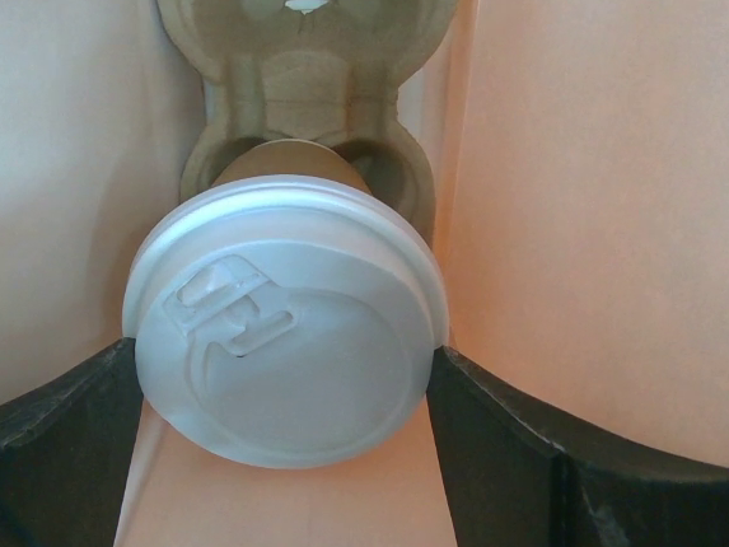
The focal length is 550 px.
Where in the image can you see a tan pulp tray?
[311, 75]

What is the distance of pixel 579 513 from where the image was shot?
2.84 inches

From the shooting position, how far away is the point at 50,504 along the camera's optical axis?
0.08m

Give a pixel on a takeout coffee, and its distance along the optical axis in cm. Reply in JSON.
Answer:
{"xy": [285, 323], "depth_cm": 13.6}

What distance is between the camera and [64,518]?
0.289ft

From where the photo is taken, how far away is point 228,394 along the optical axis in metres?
0.14

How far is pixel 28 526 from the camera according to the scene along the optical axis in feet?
0.25

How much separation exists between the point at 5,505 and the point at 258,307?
71 mm

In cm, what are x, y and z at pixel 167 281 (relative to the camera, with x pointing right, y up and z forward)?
(-4.7, -0.2, 12.6)

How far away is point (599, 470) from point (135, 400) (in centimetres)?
10.5

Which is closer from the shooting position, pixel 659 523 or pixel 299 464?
pixel 659 523

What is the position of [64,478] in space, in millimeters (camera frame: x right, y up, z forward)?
(-52, -35, 88)

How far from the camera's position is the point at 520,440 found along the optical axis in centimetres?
9.0

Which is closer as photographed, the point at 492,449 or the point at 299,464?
the point at 492,449

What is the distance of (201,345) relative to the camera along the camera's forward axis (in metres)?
0.13

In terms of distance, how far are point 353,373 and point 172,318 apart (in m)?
0.05

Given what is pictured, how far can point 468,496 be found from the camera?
0.11 m

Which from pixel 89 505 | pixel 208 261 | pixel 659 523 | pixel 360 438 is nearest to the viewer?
pixel 659 523

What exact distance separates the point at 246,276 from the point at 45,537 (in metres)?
0.07
